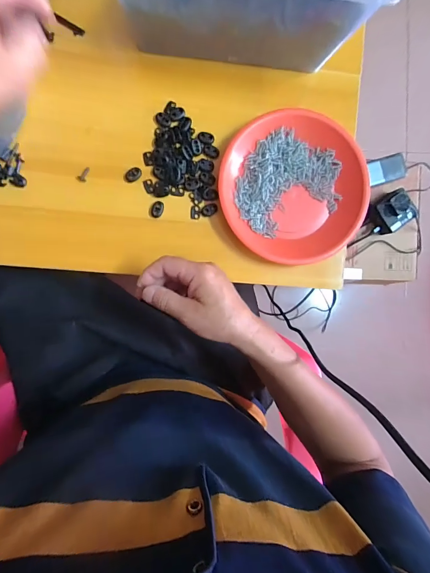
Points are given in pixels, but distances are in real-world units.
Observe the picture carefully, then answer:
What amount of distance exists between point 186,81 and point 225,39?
75 mm

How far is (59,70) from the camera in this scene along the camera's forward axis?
40.5 centimetres

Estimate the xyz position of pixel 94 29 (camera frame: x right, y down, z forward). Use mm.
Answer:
(-154, -329, 407)

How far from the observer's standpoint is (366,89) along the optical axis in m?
1.156

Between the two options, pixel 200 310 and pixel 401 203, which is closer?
pixel 200 310

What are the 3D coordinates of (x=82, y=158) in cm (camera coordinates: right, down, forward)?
(-17.0, -16.4, 40.9)

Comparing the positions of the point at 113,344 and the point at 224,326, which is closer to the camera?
the point at 224,326

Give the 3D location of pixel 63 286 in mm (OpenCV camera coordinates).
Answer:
(-207, 0, 437)

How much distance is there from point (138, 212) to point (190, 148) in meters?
0.107

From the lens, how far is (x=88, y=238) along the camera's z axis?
413 millimetres

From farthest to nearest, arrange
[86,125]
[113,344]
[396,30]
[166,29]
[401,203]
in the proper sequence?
[396,30] > [401,203] > [113,344] > [86,125] > [166,29]

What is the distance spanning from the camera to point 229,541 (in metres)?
0.220

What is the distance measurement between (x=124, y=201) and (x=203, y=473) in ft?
1.064

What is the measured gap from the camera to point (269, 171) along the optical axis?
419 millimetres

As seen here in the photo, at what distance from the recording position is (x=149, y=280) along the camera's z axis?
1.175 feet

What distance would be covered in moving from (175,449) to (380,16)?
141.9cm

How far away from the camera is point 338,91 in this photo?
17.07 inches

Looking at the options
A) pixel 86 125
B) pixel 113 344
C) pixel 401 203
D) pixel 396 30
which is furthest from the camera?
pixel 396 30

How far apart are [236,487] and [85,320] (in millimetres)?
296

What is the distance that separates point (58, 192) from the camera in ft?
1.337

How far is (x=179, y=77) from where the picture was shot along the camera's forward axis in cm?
43.3

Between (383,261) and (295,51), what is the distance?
498mm
